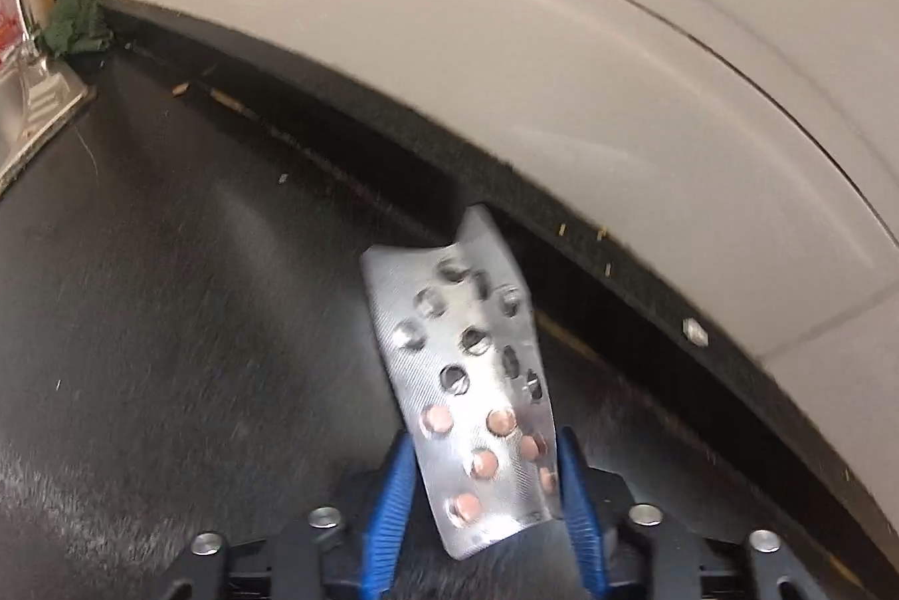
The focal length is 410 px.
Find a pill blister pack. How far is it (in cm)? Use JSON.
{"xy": [451, 312], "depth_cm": 13.6}
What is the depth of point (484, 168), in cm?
13.5
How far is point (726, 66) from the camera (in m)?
0.071
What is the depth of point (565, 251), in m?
0.135
